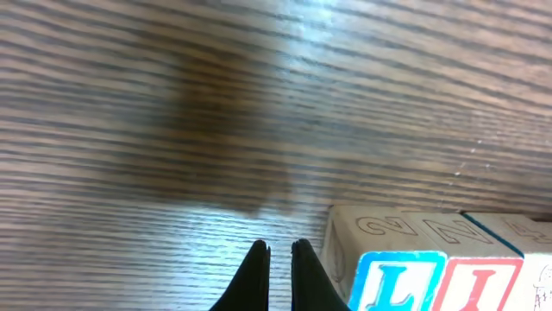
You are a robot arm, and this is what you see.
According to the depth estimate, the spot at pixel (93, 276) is 11 centimeters from the camera.
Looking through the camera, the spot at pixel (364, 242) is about 9 centimeters away.
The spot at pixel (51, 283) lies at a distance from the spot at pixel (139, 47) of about 10 centimeters.
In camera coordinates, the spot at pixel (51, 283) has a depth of 11 centimeters.
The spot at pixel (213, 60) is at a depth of 9 centimeters.
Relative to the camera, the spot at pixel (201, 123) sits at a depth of 10 centimeters.
